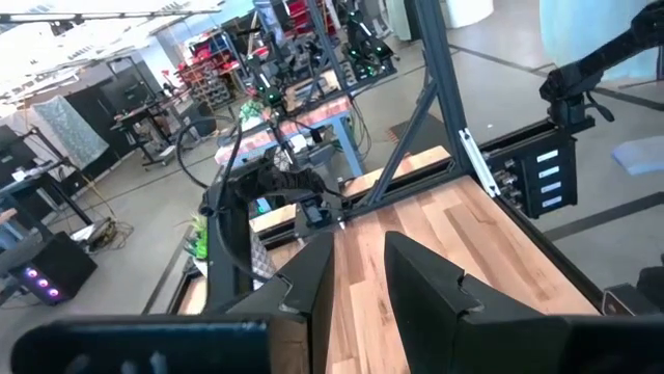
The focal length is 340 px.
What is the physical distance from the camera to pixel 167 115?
5.639m

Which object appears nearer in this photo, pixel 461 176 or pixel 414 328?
pixel 414 328

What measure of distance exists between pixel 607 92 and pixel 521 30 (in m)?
2.393

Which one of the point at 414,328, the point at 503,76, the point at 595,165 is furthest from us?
the point at 503,76

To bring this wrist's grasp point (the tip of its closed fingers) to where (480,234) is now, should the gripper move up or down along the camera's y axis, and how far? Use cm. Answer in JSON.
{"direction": "down", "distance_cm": 6.1}

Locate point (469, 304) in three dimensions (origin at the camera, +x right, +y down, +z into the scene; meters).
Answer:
(0.025, 0.021, 0.062)

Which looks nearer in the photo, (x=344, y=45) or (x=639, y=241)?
(x=639, y=241)

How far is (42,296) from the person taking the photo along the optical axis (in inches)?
116.37

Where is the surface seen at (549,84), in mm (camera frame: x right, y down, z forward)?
(463, -226, 717)

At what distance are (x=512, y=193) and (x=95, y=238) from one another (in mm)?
4394

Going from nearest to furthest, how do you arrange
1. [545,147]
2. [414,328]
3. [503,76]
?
[414,328], [545,147], [503,76]

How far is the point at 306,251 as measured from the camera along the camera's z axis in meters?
0.087

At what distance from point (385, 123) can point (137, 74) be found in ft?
13.620

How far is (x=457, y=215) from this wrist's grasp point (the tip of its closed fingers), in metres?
0.608

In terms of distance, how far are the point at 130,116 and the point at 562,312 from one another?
6144 mm

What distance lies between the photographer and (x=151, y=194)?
15.559ft

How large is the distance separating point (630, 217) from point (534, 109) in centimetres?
139.4

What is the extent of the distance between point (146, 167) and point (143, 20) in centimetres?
239.6

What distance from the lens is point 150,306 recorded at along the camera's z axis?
247.0cm

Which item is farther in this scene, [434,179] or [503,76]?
[503,76]

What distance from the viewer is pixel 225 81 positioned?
542.7cm

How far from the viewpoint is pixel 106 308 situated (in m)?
2.693

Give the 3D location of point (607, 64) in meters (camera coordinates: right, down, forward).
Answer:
(0.516, -0.235, 0.627)

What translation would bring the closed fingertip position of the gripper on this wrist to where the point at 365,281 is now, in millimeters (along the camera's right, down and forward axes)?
(48, 149, 510)

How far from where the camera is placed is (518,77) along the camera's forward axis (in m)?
3.313

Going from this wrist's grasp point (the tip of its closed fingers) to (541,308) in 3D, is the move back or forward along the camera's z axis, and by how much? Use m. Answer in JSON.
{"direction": "forward", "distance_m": 0.340}

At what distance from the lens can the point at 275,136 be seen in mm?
1763
